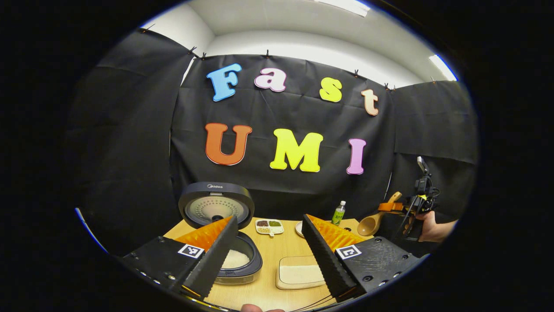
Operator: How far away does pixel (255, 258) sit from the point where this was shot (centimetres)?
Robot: About 29.0 centimetres.
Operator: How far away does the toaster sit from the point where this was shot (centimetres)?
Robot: The camera can't see the toaster from here.
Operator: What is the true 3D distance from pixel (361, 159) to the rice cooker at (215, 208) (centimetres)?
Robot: About 95.4 centimetres.
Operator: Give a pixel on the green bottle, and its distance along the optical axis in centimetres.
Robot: (338, 213), 66.0 centimetres
